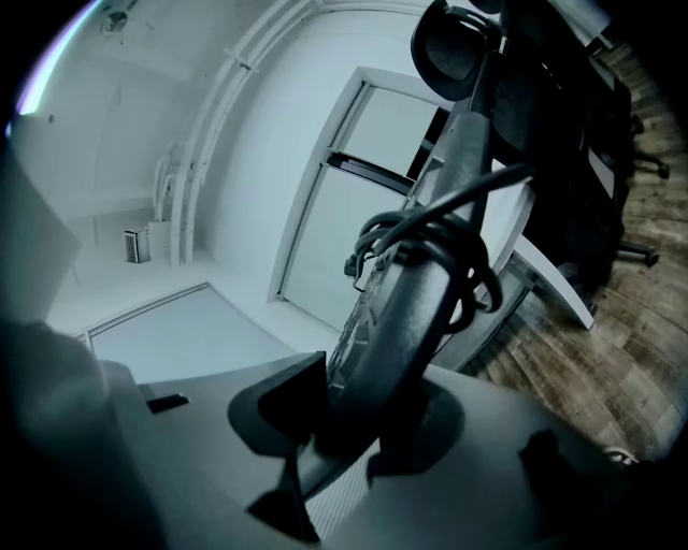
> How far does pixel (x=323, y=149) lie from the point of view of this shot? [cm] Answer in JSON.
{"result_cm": 106}
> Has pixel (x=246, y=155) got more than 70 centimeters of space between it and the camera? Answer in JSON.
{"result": true}
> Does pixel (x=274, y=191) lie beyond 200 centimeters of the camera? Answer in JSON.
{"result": false}
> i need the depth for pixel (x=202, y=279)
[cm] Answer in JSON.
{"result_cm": 132}
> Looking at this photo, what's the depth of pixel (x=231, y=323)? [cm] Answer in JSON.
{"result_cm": 113}
